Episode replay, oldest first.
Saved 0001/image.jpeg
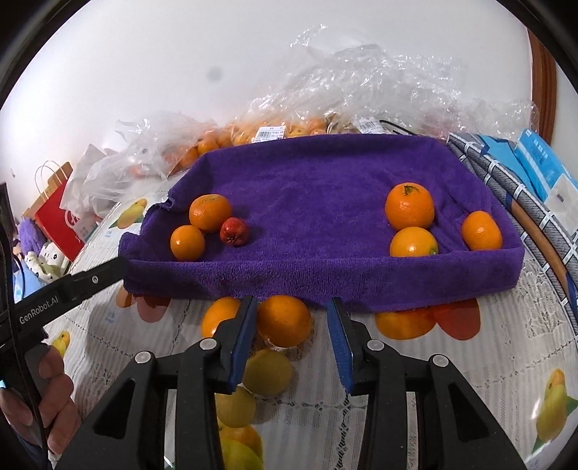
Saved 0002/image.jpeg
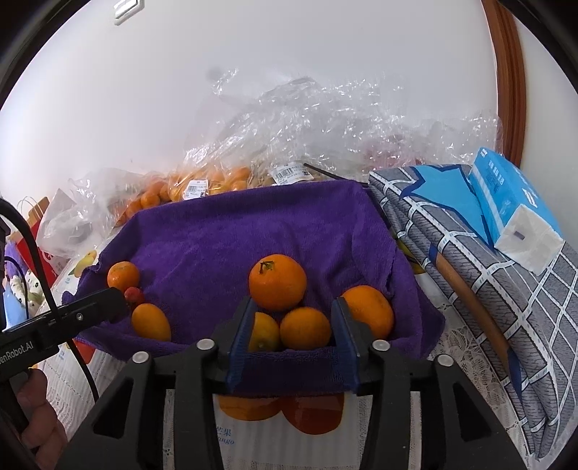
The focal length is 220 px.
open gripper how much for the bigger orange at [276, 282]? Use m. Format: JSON {"estimate_m": 0.042}
